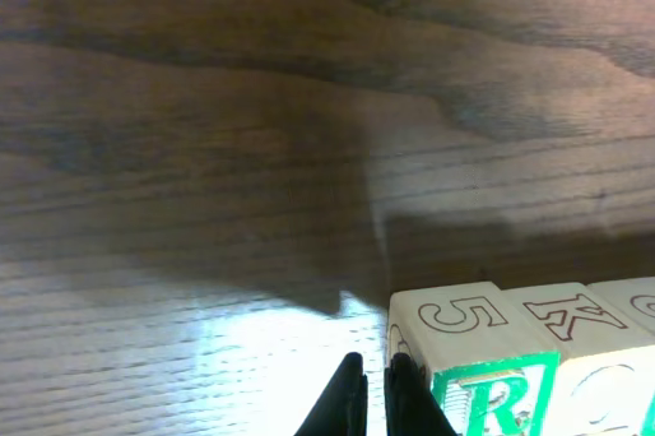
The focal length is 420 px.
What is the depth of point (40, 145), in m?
0.076
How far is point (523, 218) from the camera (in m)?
0.109
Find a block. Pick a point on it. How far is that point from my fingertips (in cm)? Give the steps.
Where the fingertips would meet: pixel (368, 376), depth ≈ 9.5 cm
Block: pixel (487, 361), depth ≈ 8.5 cm
Ahead = object depth - fingertip depth = 8.5 - 9.5 = -1.0 cm
Right of the fingertips ≈ 2.5 cm
Down from the fingertips ≈ -0.6 cm
Straight-line distance = √(ahead² + right² + down²) = √((-1.0)² + 2.5² + (-0.6)²) = 2.8 cm
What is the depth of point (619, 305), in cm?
11.3
